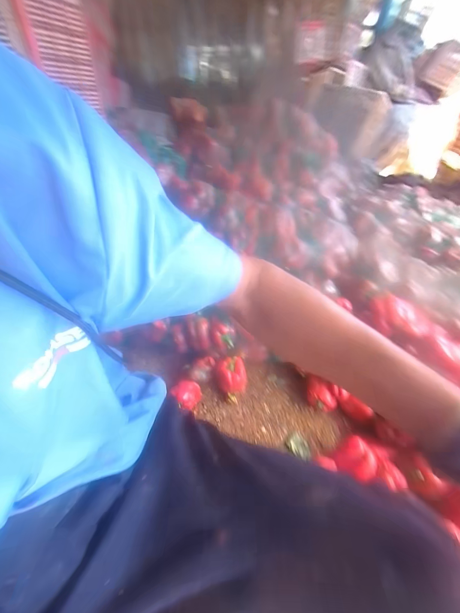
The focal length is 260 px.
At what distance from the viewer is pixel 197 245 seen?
21.6 centimetres

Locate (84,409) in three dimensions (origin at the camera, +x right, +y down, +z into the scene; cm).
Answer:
(-13.8, 9.8, 24.5)

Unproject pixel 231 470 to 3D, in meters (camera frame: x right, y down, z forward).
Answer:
(0.002, 0.185, 0.290)

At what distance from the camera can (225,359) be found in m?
0.801

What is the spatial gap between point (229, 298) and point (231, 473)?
0.641ft

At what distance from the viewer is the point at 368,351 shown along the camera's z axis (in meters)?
0.215

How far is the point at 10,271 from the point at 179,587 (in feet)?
1.051

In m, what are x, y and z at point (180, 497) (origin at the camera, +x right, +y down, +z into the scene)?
(-0.054, 0.209, 0.282)

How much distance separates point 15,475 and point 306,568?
0.251m

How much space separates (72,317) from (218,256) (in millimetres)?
120

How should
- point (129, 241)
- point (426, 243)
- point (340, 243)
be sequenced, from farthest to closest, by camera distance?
point (426, 243), point (340, 243), point (129, 241)

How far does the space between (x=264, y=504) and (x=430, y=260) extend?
4.465 feet

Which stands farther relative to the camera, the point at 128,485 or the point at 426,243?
the point at 426,243

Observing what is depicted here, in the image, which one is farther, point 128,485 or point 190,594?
point 128,485

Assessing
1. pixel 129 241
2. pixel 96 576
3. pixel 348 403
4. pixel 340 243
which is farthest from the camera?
pixel 340 243

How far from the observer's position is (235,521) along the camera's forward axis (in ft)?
0.828

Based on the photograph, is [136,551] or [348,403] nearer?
[136,551]

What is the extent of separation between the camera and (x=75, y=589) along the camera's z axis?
0.829 feet

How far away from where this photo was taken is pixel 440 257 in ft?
3.859

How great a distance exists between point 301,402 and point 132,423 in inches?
22.72

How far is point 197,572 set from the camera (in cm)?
25.0

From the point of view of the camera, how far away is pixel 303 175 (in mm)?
1058

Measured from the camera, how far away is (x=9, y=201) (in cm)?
13.5
